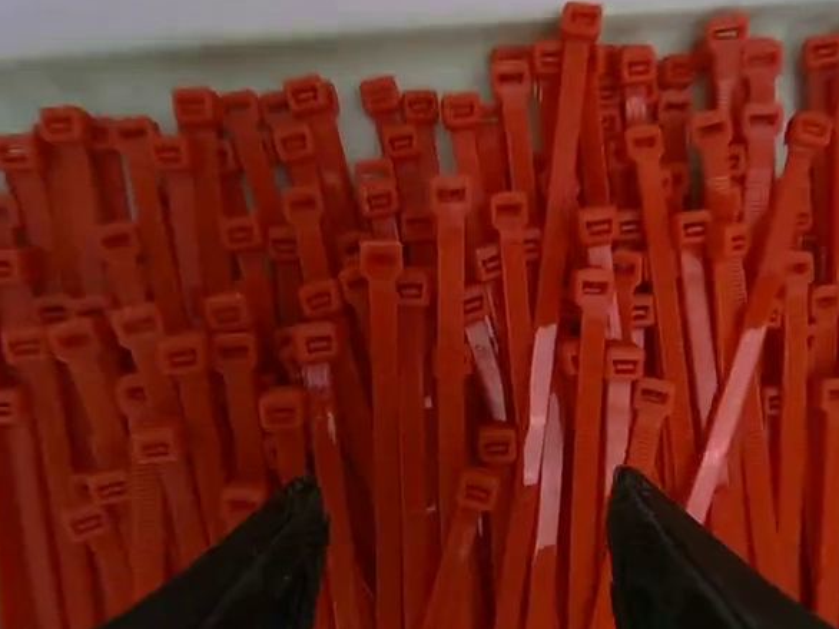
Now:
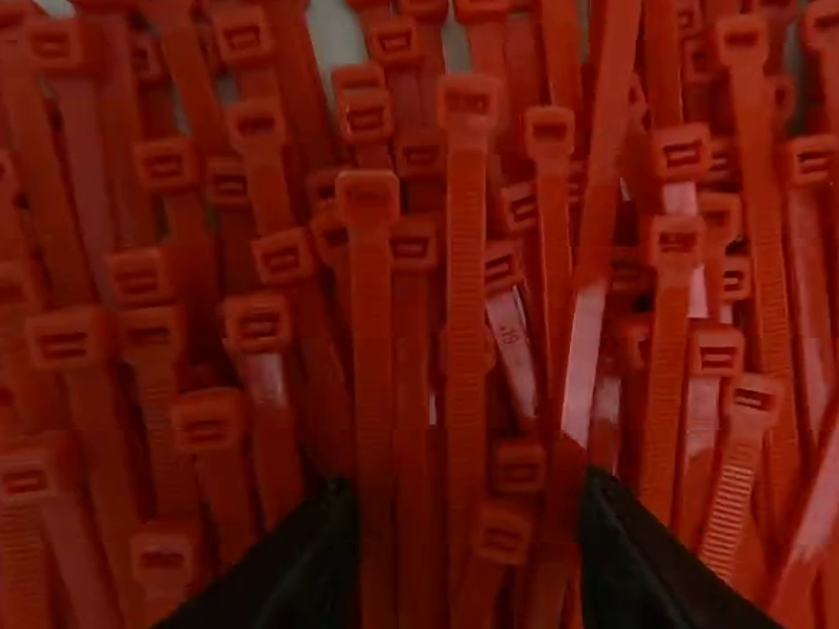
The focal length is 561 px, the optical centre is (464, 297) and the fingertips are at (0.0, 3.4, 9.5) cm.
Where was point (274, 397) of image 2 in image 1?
[325, 393]
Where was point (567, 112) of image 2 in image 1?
[522, 195]
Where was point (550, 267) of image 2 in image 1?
[511, 304]
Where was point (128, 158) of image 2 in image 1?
[215, 228]
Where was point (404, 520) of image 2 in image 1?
[409, 481]
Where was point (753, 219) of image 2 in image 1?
[655, 269]
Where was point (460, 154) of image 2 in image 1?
[446, 230]
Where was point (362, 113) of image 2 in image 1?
[377, 197]
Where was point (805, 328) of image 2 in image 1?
[694, 346]
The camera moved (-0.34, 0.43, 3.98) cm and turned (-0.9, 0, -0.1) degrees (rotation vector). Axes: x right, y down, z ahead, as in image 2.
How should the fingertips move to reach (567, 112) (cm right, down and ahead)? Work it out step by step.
Same point in image 1: (522, 195)
Lens distortion: small
Without the rotation = (522, 195) rotated by (0.9, 0, 0.1) degrees = (522, 186)
Shift in y = 186 - 112 = 74 px
Pixels from centre = 186 - 297 = -111 px
Depth = (focal length * move down - pixels from centre * move ahead) / shift = (561 * 0.43 - (-111) * 3.98) / 74 = (241.23 - (-441.78)) / 74 = 683.01 / 74 = 9.2 cm
Right of the camera = (x - centre x) * depth / focal length = (567 - 464) * 9.2 / 561 = 1.7 cm
Down from the camera = (y - centre y) * depth / focal length = (112 - 297) * 9.2 / 561 = -3.0 cm
Offset = (right, down, depth) - fingertips = (1.7, -3.0, 9.2) - (0.0, 3.4, 9.5) = (1.7, -6.4, -0.3) cm
If I closed now, would that point be between the fingertips? no
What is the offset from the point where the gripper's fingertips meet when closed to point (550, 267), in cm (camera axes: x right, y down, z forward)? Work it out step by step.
Same point in image 1: (511, 304)
Lens distortion: small
Without the rotation = (511, 304) rotated by (0.9, 0, 0.1) degrees = (511, 295)
Shift in x = 511 - 550 = -39 px
Pixels from centre = 511 - 464 = 47 px
Depth = (focal length * move right - pixels from centre * move ahead) / shift = (561 * (-0.34) - 47 * 3.98) / (-39) = (-190.74 - 187.06) / (-39) = -377.8 / (-39) = 9.7 cm
Right of the camera = (x - centre x) * depth / focal length = (550 - 464) * 9.7 / 561 = 1.5 cm
Down from the camera = (y - centre y) * depth / focal length = (267 - 297) * 9.7 / 561 = -0.5 cm
Offset = (right, down, depth) - fingertips = (1.5, -0.5, 9.7) - (0.0, 3.4, 9.5) = (1.5, -3.9, 0.2) cm
If I closed now, would that point be between the fingertips? no
